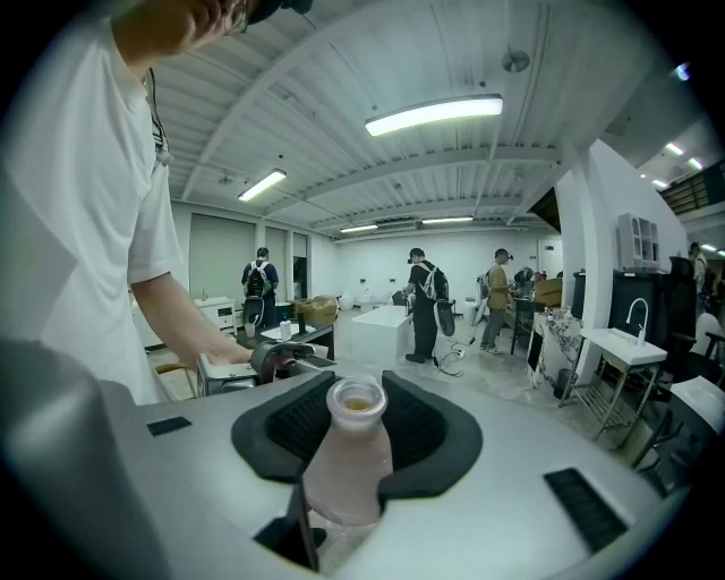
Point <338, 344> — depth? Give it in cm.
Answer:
301.8 centimetres
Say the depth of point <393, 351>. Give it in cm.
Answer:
223.4 centimetres
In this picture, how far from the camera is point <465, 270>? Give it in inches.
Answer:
178.0 inches
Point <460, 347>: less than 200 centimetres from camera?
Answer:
no
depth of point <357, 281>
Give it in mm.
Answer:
5845 millimetres
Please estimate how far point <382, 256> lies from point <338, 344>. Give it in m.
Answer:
3.374 metres
